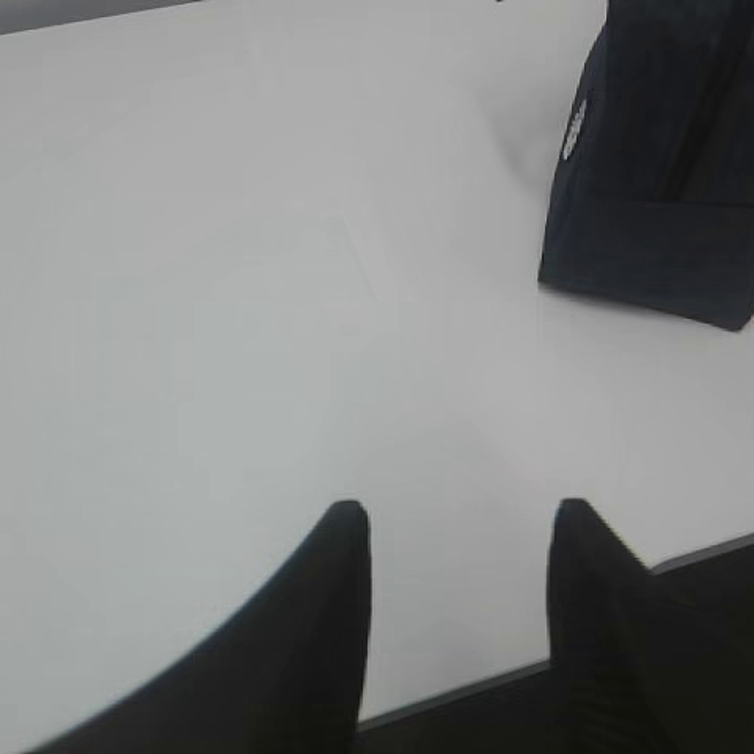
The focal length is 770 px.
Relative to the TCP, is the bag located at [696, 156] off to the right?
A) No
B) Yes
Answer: B)
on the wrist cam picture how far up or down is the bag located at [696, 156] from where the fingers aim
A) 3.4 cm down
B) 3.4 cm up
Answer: B)
